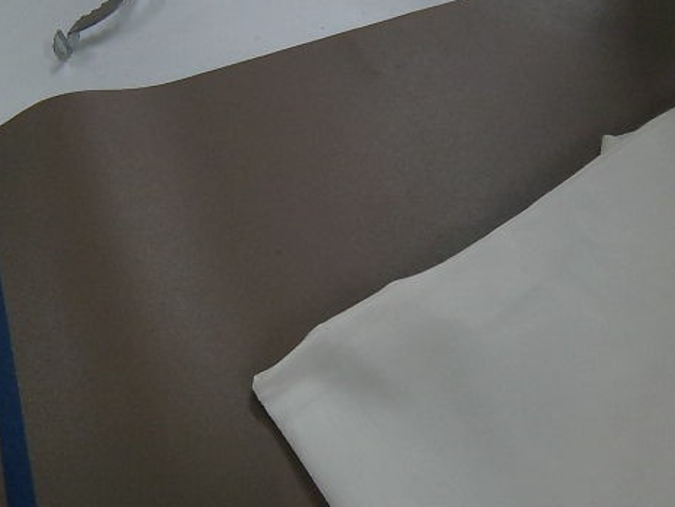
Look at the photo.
distance from the point at (137, 179) to the shirt at (569, 411) = 21.2 cm
the shirt at (569, 411) or the point at (48, 90) in front = the shirt at (569, 411)
the point at (440, 231) depth = 30.1 cm
true distance the point at (80, 66) to the point at (5, 29) = 7.8 cm
point-to-point distance the point at (48, 90)–the point at (411, 484) = 39.2 cm
the point at (80, 66) camera range = 49.6 cm
the point at (137, 179) depth estimate = 31.3 cm
